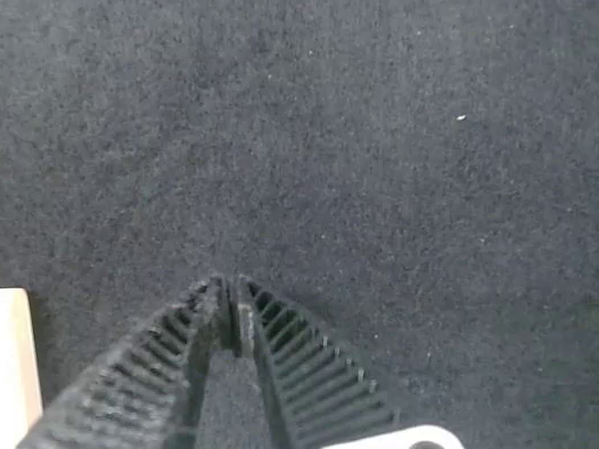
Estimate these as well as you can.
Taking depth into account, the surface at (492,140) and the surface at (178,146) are 8.2 cm apart.
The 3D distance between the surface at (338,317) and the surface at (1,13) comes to 11.8 cm.
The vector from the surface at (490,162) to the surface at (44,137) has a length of 11.6 cm.
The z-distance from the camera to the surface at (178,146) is 13.4 cm.
